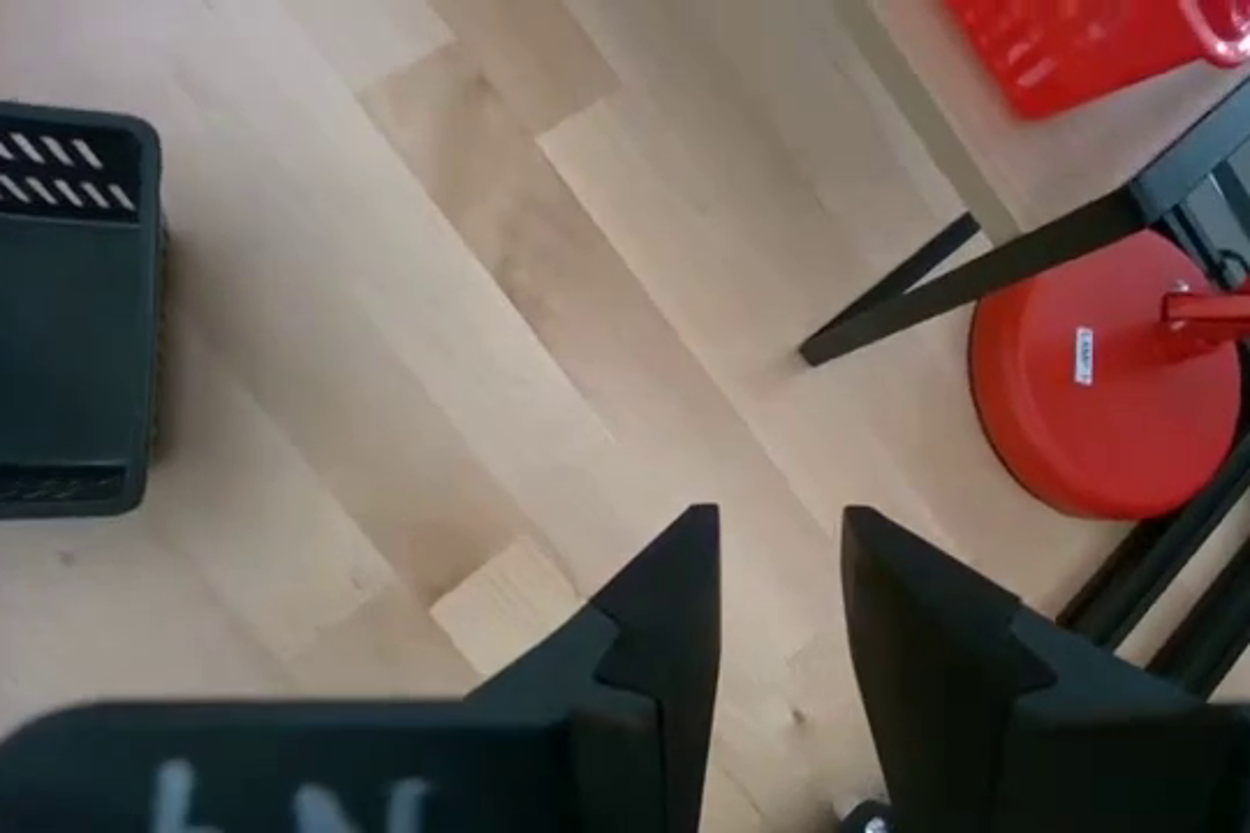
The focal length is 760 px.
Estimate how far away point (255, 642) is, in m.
0.253
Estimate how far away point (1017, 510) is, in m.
0.347
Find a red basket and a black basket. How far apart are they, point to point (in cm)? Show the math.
Red basket: at (1063, 49), depth ≈ 17.5 cm
Black basket: at (70, 163), depth ≈ 22.0 cm
Offset across the image ≈ 27.3 cm
Depth offset = 22.0 - 17.5 = 4.5 cm
Straight-line distance = sqrt(offset across the image^2 + depth offset^2) = sqrt(27.3^2 + 4.5^2) = 27.7 cm
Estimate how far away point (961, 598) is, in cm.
7.6
